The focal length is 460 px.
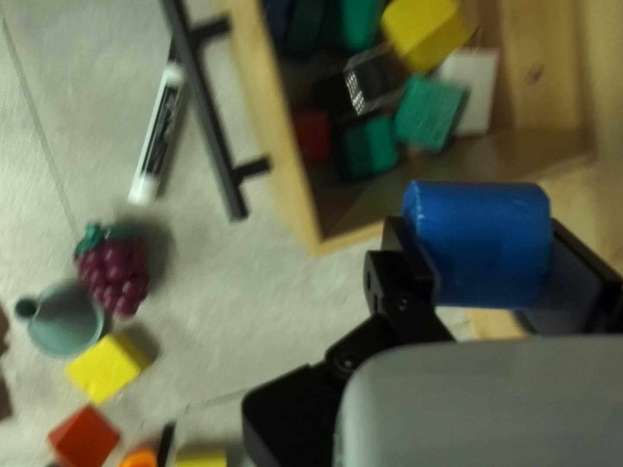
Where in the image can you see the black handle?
[208,113]

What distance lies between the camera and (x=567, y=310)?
0.14 meters

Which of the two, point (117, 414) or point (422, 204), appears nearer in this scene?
point (422, 204)

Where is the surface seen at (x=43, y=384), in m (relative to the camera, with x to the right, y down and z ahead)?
(-0.209, 0.118, 0.347)

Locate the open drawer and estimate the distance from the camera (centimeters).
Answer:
(282, 147), 20.7 centimeters

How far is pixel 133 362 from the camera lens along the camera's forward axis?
1.087ft

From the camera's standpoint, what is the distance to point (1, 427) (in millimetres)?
347

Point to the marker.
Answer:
(158,138)

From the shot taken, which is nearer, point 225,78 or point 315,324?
point 225,78

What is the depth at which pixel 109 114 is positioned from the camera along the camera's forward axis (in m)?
0.32

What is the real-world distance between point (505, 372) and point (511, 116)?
298mm

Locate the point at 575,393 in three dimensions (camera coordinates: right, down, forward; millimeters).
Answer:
(40, 24, 74)

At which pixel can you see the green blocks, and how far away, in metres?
(428, 113), 0.308 metres

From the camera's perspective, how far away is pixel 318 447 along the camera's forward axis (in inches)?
3.49

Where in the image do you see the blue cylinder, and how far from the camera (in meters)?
[473,259], 0.142 meters

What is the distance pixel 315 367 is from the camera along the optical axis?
109mm

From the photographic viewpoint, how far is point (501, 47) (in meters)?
0.32

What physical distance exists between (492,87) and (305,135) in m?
0.14

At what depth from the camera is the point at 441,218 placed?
144mm

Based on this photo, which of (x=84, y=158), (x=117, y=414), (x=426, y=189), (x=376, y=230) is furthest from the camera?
(x=117, y=414)

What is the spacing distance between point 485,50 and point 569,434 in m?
0.31

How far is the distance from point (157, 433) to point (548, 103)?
37.8 cm
